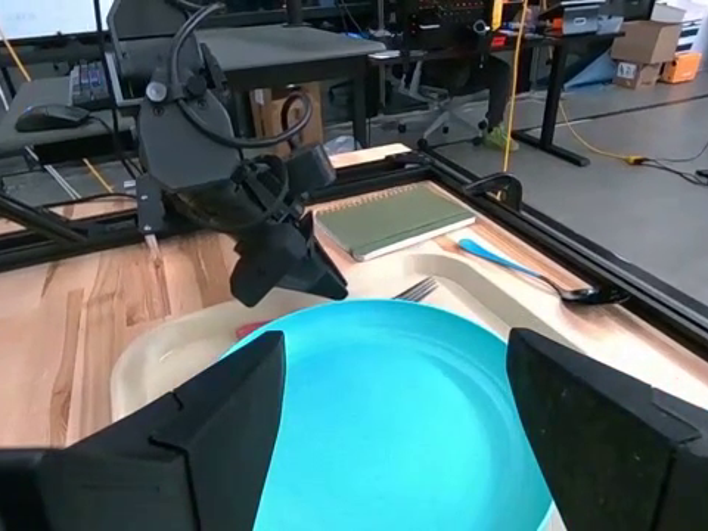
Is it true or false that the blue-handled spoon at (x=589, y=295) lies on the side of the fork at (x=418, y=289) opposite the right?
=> false
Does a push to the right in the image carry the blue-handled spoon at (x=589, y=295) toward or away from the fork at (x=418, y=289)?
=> away from
